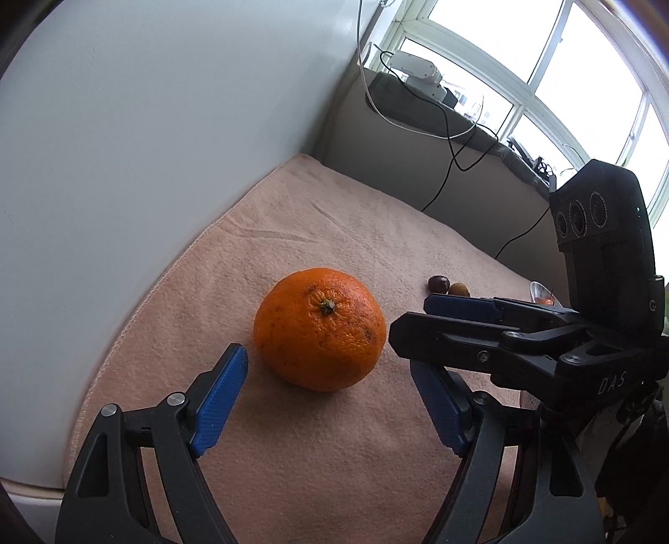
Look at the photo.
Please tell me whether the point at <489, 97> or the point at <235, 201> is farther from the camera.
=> The point at <489, 97>.
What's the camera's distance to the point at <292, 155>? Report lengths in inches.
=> 14.0in.
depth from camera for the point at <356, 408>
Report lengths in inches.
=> 5.5in.
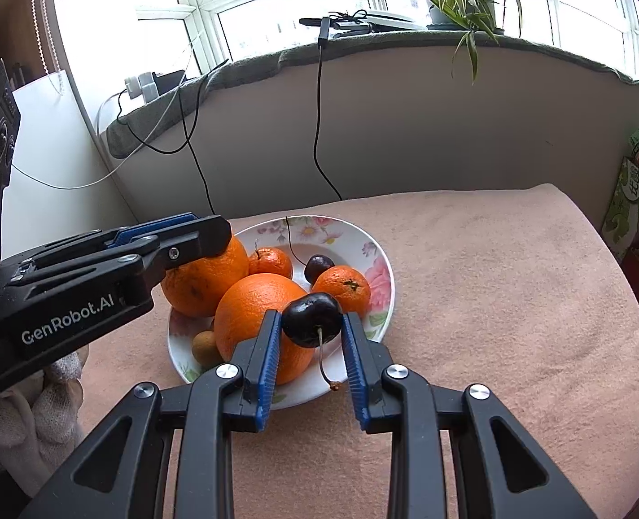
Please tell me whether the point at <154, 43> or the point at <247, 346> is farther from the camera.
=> The point at <154, 43>.
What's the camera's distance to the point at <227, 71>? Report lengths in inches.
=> 13.2in.
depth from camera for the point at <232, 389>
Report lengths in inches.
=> 2.9in.
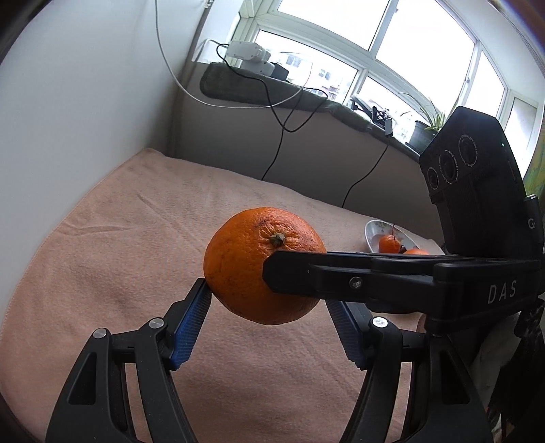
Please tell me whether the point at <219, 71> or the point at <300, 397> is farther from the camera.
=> The point at <219, 71>.
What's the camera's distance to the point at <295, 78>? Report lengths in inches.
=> 39.9in.
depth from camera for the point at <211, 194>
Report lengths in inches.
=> 11.9in.
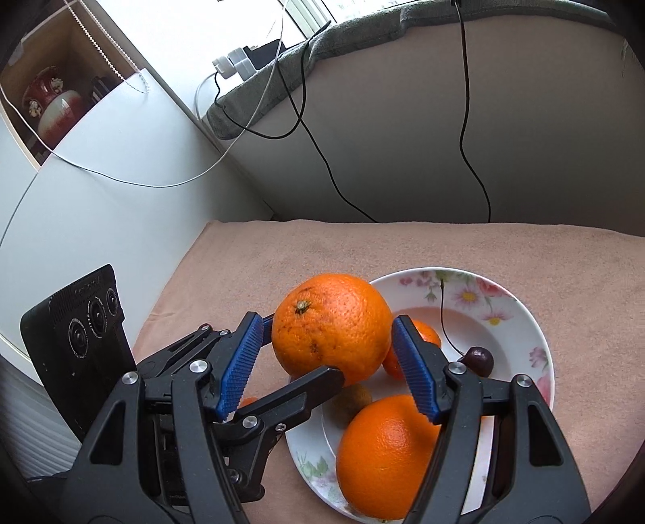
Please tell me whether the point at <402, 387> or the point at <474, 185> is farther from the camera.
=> The point at <474, 185>.
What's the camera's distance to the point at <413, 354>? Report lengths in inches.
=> 3.4in.
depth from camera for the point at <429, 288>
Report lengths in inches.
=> 6.4in.
